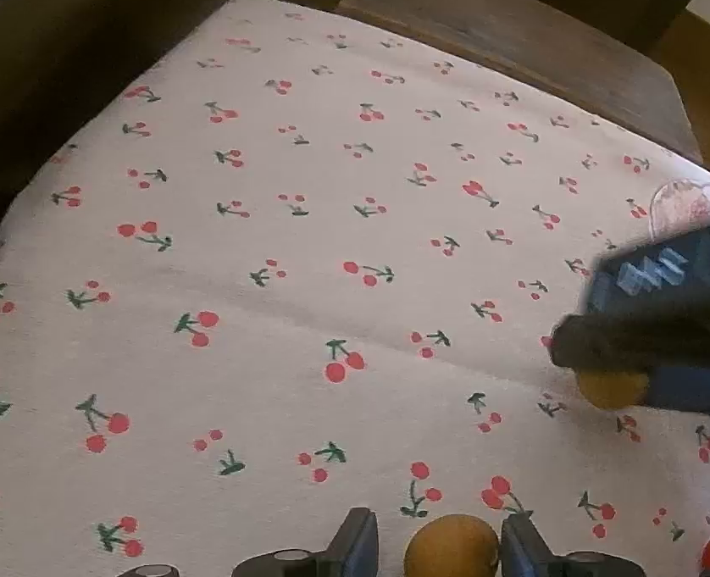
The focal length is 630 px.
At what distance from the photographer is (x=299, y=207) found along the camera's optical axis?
243 mm

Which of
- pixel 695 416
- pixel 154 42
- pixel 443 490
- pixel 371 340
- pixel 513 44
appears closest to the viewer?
pixel 443 490

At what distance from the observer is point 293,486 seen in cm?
16.9

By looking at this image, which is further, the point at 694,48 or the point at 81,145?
the point at 694,48

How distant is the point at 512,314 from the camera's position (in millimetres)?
243

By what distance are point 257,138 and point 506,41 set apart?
0.23 m

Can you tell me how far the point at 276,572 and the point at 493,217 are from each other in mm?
218

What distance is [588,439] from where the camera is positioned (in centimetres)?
21.3

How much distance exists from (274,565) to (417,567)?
57mm

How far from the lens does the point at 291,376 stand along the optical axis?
192 mm

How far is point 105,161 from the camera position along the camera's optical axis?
0.739ft

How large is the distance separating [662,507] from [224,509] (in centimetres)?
15.7

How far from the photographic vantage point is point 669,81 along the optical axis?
1.574 ft

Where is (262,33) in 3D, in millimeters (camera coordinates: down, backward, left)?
(-142, -331, 54)

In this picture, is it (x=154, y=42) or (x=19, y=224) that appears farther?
(x=154, y=42)

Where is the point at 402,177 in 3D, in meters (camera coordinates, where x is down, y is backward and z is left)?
(-0.050, -0.280, -0.020)

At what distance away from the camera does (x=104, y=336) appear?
0.18 m

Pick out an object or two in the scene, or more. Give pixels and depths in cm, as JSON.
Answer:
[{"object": "brownish-orange fruit", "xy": [451, 562], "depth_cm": 13.6}, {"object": "cherry-print cloth", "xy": [275, 252], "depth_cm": 22.3}]
